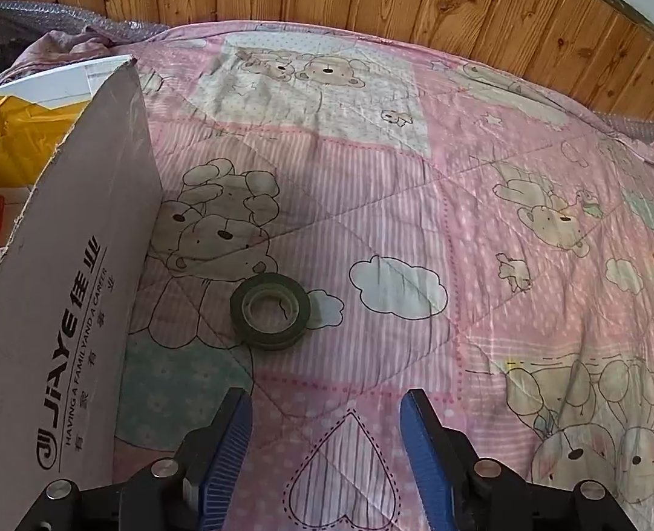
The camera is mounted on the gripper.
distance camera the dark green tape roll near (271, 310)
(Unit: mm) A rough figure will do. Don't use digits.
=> two hundred twenty-seven millimetres
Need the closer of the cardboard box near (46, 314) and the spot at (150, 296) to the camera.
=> the cardboard box near (46, 314)
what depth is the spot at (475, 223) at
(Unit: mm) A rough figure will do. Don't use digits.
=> two hundred ninety-two millimetres
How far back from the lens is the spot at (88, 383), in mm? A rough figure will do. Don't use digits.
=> one hundred forty-three millimetres
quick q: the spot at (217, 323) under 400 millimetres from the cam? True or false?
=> true
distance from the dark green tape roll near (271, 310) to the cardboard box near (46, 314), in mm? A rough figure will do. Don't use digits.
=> one hundred thirty-seven millimetres
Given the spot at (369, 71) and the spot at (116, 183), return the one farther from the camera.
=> the spot at (369, 71)
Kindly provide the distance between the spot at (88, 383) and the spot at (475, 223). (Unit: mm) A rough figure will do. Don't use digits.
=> two hundred ninety-four millimetres
